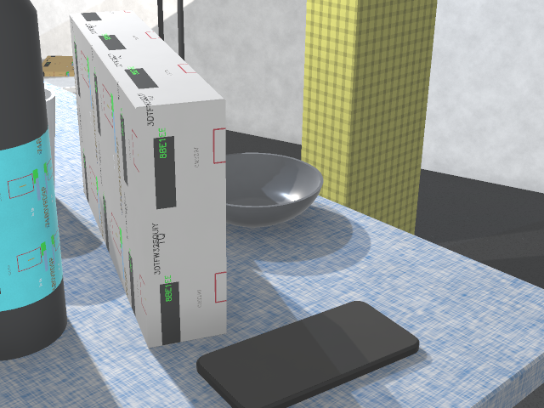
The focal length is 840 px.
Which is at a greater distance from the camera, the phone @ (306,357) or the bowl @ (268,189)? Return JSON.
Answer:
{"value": "bowl"}
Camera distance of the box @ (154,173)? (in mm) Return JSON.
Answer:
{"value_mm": 547}
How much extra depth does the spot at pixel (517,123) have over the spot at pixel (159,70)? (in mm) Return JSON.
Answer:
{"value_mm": 2241}
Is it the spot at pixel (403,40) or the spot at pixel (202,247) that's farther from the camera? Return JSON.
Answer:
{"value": "spot at pixel (403,40)"}
